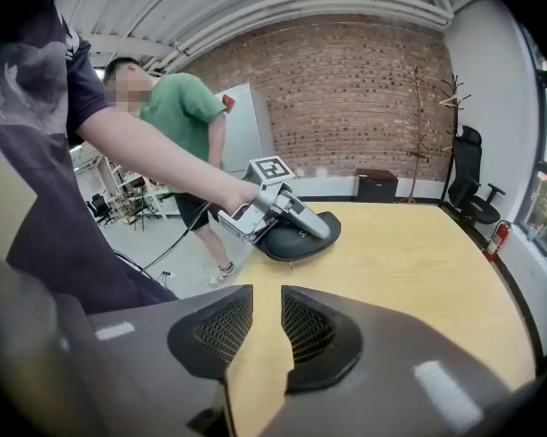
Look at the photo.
Q1. If I'm looking through this camera, how far away is the case at (306, 241) in cm? Just the number.
A1. 22.0

Q2. If I'm looking through this camera, how far away is pixel (336, 234) in cm? Just the number.
A2. 23.9

Q3. If I'm looking through this camera, how far away is pixel (341, 168) in cm? Just the number.
A3. 165.3

Q4. If I'm looking through this camera, how far away is pixel (376, 143) in cm? Just the number.
A4. 135.1

Q5. If I'm looking through this camera, how far away is pixel (181, 261) in cm? Just the number.
A5. 129.2

Q6. If I'm looking through this camera, how far away is pixel (230, 98) in cm? Just the number.
A6. 101.9

